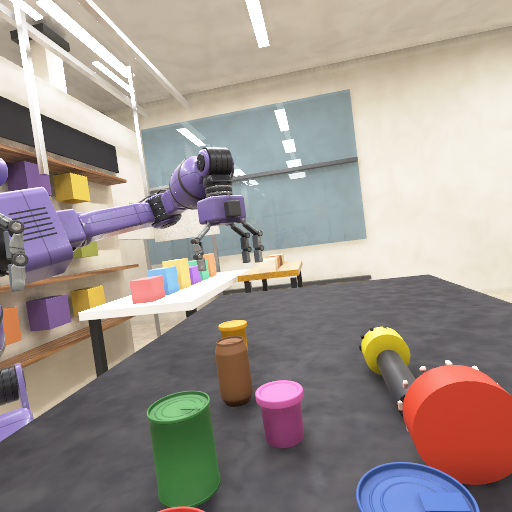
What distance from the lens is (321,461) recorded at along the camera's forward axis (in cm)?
38.0

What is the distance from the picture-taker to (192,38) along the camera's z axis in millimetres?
3685

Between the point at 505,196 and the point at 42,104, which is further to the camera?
the point at 505,196

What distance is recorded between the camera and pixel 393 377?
479 millimetres

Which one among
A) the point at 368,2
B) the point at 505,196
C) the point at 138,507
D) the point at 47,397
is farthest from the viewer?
the point at 505,196

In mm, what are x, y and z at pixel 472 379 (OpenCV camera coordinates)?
(198, 113, 313)

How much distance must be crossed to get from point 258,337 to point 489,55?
207.14 inches

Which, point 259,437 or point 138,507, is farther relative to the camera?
point 259,437

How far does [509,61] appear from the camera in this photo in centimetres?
427.8

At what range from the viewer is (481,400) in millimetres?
310

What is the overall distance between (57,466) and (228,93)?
5.14 meters

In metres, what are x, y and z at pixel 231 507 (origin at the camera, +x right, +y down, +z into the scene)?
(-0.024, 0.242, 0.330)

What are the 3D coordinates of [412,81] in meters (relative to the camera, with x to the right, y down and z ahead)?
(2.043, -2.277, 4.475)

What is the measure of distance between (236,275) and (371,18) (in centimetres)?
318.1

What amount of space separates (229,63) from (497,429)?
4.77 m

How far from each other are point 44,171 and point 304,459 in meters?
2.41

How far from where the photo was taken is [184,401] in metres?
0.38

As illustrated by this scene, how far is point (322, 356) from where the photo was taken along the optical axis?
70.2 cm

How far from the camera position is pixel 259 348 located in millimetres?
807

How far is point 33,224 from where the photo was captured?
74.0cm

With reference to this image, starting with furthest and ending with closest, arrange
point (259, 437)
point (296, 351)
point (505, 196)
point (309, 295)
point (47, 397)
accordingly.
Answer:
1. point (505, 196)
2. point (47, 397)
3. point (309, 295)
4. point (296, 351)
5. point (259, 437)

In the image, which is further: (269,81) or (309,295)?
(269,81)

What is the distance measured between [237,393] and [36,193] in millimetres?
625
